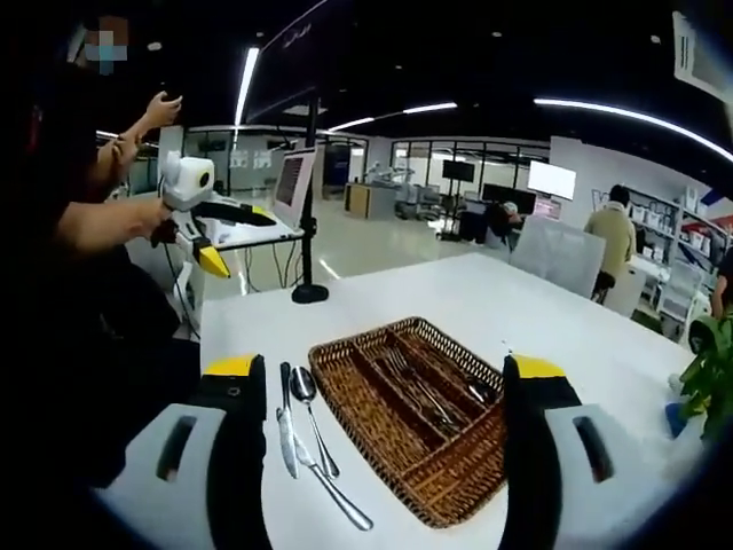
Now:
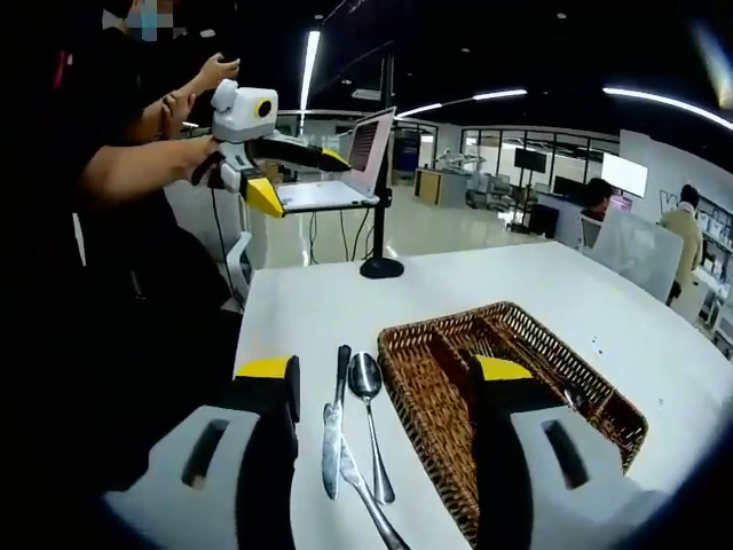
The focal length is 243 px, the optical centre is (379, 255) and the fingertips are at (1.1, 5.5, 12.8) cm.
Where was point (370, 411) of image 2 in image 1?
[311, 411]
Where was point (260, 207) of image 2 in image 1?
[209, 270]
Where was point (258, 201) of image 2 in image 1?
[208, 265]
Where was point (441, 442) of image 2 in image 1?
[367, 429]
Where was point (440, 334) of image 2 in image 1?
[357, 348]
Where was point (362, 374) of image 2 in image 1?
[300, 383]
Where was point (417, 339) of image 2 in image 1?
[340, 353]
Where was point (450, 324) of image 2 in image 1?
[366, 339]
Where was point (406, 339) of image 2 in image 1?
[331, 354]
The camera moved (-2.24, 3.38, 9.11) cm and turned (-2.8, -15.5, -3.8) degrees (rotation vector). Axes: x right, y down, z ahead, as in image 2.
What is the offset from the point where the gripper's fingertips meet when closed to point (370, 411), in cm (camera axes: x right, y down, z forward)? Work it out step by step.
Match in image 1: (311, 411)
Lens distortion: too large to triangulate
Estimated depth ≈ 23.8 cm
Right of the camera ≈ -1.0 cm
Down from the camera ≈ 18.1 cm
From the fingertips = (right, down, depth) - fingertips = (-1.0, 18.1, 23.8) - (1.1, 5.5, 12.8) = (-2.1, 12.6, 11.0) cm
Between the fingers? no
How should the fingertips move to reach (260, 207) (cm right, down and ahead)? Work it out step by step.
Match in image 1: (209, 270)
Lens distortion: too large to triangulate
Estimated depth ≈ 20.5 cm
Right of the camera ≈ -11.2 cm
Down from the camera ≈ -4.4 cm
From the fingertips = (right, down, depth) - fingertips = (-11.2, -4.4, 20.5) - (1.1, 5.5, 12.8) = (-12.3, -9.9, 7.7) cm
Between the fingers? no
